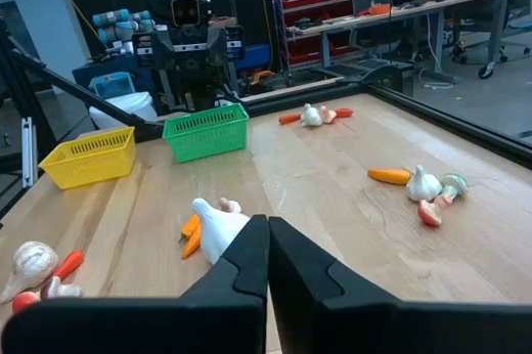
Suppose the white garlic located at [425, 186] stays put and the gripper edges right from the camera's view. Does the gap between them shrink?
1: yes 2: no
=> 1
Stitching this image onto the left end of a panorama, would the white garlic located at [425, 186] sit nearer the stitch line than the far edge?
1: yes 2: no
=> 1
